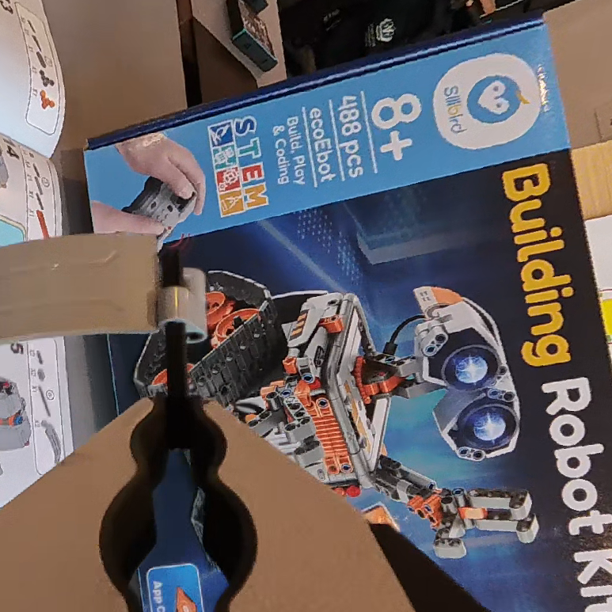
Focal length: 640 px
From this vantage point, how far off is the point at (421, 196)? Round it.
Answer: 0.32 metres.
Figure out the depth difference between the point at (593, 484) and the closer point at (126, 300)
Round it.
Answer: 0.14 metres.
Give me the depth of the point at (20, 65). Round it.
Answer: 0.33 metres.
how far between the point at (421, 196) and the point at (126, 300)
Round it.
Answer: 0.21 metres.
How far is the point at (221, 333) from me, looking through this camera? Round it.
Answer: 0.31 metres.
